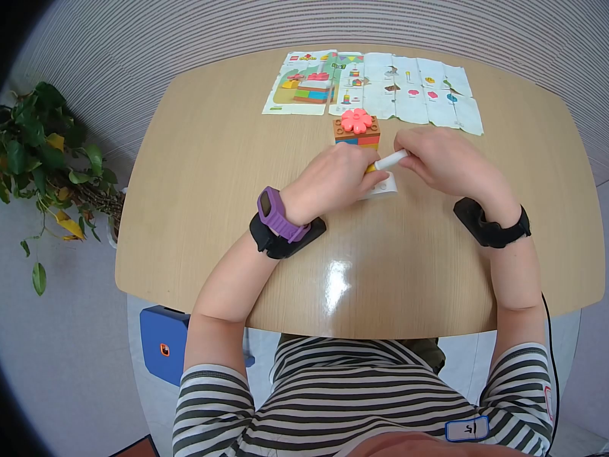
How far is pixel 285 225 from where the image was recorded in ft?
0.736

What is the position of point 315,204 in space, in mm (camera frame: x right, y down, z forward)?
(11, -24, 231)

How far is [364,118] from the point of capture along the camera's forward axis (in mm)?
278

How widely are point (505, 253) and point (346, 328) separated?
230mm

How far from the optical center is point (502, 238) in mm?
181

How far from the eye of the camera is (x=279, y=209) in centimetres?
22.4

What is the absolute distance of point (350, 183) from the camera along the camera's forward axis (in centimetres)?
23.4

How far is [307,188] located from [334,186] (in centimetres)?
2.7

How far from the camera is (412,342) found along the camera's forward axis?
1.175 ft

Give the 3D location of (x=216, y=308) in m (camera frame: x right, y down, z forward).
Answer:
(-0.110, 0.097, 0.263)

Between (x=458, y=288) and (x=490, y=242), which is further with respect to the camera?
(x=458, y=288)

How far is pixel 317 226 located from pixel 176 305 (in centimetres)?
30.0

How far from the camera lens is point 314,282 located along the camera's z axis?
1.060 ft

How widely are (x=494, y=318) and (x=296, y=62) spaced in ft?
2.020

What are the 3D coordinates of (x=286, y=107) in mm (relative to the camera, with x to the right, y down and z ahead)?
(-38, -224, 392)

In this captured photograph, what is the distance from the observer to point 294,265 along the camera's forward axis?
0.334 metres

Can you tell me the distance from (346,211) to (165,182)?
36.1 cm

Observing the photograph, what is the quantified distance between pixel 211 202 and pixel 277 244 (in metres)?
0.198

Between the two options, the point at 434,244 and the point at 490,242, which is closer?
the point at 490,242

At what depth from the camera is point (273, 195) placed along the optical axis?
9.26 inches
